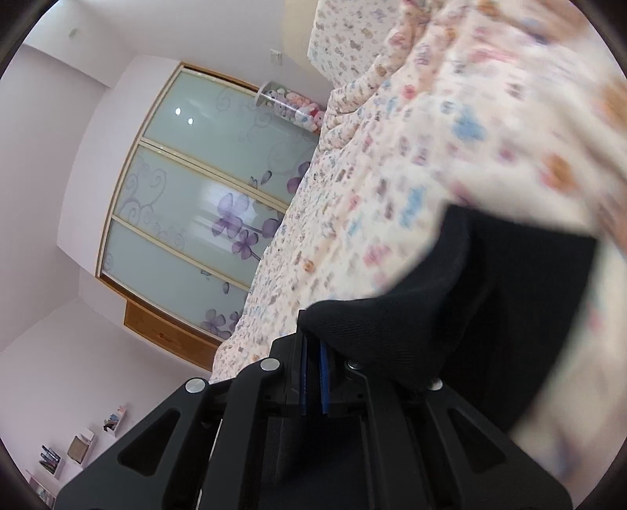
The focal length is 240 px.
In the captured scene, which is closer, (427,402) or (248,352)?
(427,402)

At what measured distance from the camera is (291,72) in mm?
1339

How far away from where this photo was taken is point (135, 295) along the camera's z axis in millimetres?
2141

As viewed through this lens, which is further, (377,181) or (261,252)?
(261,252)

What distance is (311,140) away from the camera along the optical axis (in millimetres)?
2007

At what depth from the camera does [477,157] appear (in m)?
0.145

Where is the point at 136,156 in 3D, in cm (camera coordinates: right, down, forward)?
(-176.0, -98.3, 179.7)

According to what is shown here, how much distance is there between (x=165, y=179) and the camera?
6.276ft

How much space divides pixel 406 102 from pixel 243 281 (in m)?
2.175

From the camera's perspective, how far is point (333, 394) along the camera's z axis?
0.064 metres

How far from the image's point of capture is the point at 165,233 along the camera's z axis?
2036mm

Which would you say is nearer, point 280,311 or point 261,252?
point 280,311

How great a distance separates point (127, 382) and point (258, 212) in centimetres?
261.6

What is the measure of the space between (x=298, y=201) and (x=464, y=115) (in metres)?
0.897

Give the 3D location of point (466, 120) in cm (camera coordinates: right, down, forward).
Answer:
(13.6, -12.0, 15.9)

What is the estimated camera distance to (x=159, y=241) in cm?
204.5

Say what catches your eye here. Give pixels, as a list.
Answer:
- black pants (451, 306)

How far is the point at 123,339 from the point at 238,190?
2749mm
